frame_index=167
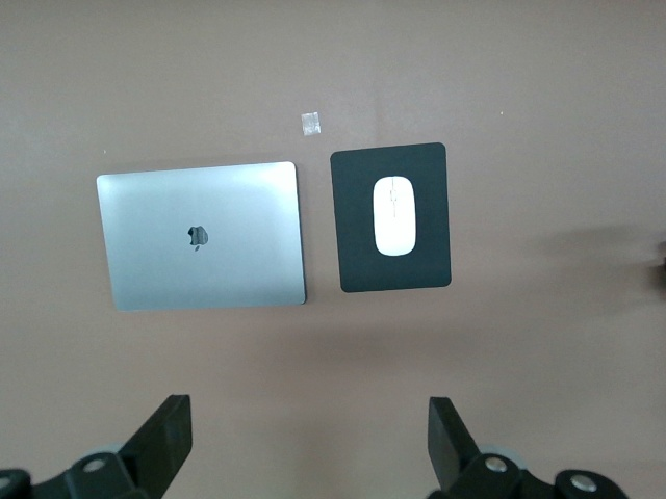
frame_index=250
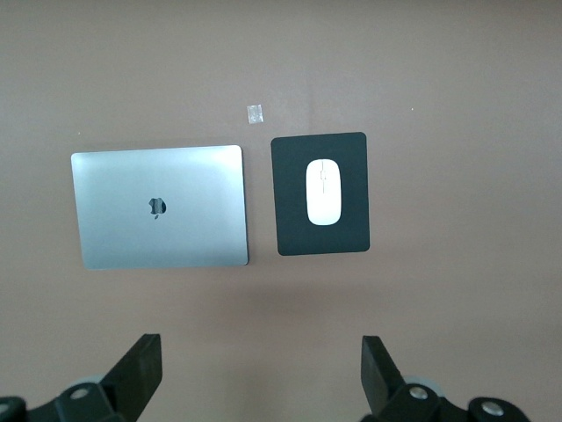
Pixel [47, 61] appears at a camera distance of 22.9 inches.
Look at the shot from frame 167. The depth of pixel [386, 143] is 22.4 inches.
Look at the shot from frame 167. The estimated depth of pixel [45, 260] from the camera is 25.0 inches.
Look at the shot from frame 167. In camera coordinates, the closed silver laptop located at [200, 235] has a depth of 23.6 inches.
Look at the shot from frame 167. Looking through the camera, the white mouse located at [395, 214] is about 22.9 inches away.
